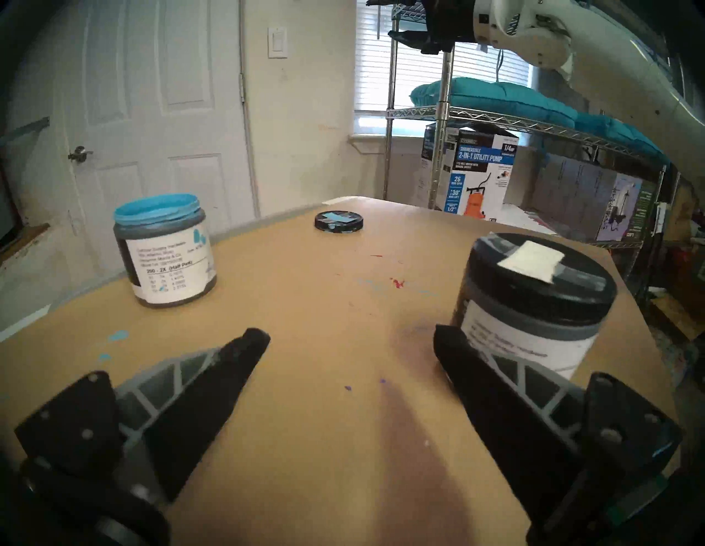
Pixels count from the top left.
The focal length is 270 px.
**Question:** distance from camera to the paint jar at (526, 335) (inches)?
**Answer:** About 4.2 inches

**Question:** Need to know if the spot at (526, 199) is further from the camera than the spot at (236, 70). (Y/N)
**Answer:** Y

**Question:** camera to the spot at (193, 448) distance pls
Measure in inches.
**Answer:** About 2.7 inches

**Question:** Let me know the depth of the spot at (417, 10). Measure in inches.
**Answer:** About 29.3 inches

